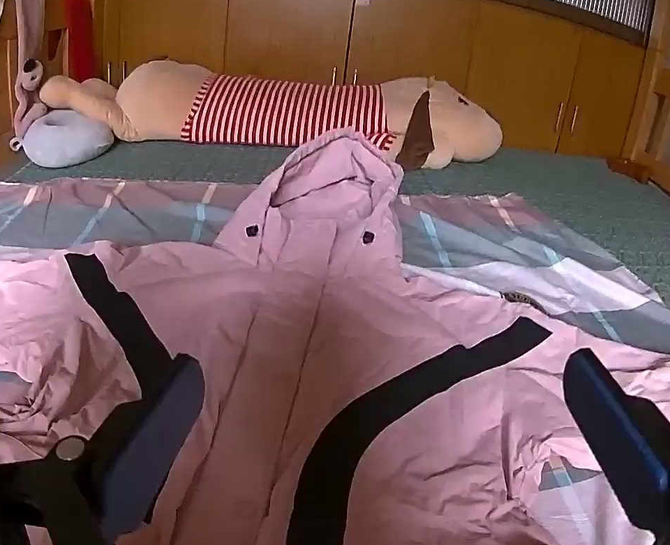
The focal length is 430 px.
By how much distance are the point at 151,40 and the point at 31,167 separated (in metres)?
0.56

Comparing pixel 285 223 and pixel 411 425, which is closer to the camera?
pixel 411 425

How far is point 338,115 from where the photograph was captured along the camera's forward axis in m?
1.02

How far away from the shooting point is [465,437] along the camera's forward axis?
1.173 feet

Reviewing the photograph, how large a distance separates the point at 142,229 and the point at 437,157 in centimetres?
68.4

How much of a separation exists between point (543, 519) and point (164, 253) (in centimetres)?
53.4

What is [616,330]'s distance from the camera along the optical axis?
516mm

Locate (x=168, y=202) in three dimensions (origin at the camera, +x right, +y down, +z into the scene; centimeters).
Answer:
(-31.0, -12.3, 74.8)

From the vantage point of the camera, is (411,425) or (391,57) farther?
(391,57)

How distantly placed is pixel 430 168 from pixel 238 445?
83.4cm

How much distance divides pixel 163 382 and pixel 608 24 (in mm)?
1616

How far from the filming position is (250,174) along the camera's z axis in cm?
89.8

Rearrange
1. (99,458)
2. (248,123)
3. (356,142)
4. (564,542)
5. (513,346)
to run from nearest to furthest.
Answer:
(99,458)
(564,542)
(513,346)
(356,142)
(248,123)

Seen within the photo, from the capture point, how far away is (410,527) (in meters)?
0.28

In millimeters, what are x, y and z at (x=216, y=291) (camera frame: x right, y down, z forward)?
(-145, 24, 511)

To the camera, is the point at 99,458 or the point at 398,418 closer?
the point at 99,458

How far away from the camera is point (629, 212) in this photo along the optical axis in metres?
0.91

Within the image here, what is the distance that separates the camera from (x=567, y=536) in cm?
27.1

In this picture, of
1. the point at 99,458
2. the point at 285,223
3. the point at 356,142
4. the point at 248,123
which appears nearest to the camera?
the point at 99,458

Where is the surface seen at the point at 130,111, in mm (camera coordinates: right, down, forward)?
(-547, -403, 982)

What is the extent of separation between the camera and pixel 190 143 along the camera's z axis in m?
1.03

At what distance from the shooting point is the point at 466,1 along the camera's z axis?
1054 mm

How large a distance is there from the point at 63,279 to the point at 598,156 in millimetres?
1582
